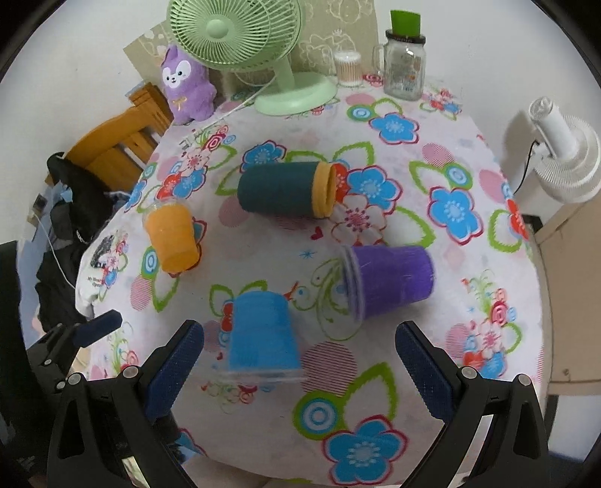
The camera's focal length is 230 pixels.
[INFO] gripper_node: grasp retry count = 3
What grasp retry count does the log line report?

3

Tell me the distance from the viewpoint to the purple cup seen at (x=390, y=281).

It's about 169 millimetres away.

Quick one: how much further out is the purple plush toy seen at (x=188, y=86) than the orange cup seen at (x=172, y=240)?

Around 112 millimetres, I think.

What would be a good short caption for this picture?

Colourful cups on a flowery tablecloth

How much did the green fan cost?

The photo can't tell me that.

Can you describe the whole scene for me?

A table with a colourful floral cloth holds several cups, some lying on their sides, along with a pale green fan, a purple plush toy and a glass jar. Black gripper jaws reach in from the bottom of the view. A wooden chair with dark fabric on it stands to the left, and a white fan is at the right.

